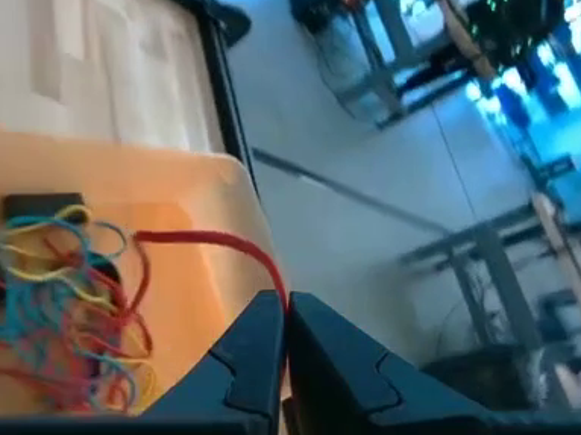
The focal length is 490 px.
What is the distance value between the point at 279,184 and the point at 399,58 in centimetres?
147.0

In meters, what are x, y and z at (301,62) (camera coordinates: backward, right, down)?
(-3.016, 0.057, -0.927)

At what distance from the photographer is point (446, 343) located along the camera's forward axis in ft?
9.785

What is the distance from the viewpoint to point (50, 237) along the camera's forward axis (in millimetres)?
295

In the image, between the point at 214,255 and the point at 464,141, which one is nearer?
the point at 214,255

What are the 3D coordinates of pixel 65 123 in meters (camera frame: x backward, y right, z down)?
(-0.359, -0.168, -0.071)

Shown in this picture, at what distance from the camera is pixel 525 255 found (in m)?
2.693

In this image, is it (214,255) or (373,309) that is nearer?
(214,255)

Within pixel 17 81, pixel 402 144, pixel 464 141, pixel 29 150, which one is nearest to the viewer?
pixel 29 150

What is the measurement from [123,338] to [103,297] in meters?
0.039

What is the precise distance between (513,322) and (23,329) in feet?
8.493

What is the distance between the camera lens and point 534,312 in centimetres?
264.4

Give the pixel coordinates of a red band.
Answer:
(208, 238)

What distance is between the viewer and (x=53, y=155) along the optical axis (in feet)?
0.899

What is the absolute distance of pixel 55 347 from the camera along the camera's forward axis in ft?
0.875

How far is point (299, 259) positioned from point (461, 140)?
295.6 centimetres

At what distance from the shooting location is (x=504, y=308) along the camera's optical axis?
2.546 metres

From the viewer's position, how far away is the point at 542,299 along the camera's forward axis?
2662mm
